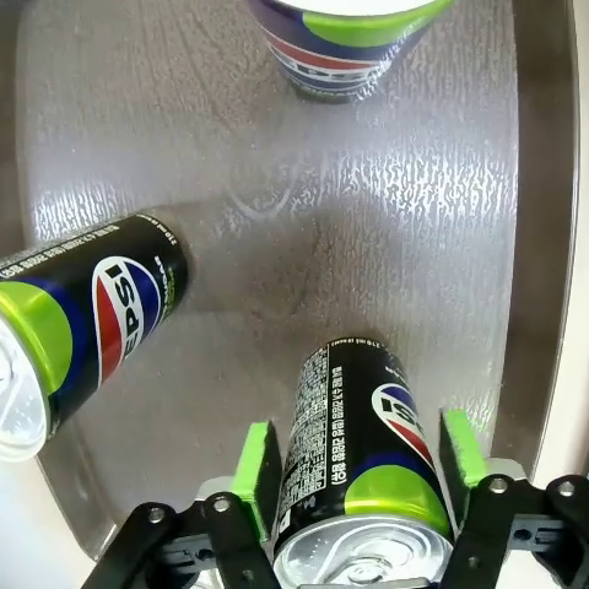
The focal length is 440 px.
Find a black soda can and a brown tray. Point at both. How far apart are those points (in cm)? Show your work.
Black soda can: pixel (356, 479), depth ≈ 10.3 cm
Brown tray: pixel (325, 246), depth ≈ 19.4 cm
Gap in the image plane ≈ 7.2 cm
Depth gap = 19.4 − 10.3 = 9.1 cm
Straight-line distance = √(gap in the image plane² + depth gap²) = √(7.2² + 9.1²) = 11.6 cm
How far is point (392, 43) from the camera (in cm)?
8.2
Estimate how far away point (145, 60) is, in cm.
15.9
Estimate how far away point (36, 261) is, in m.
0.10
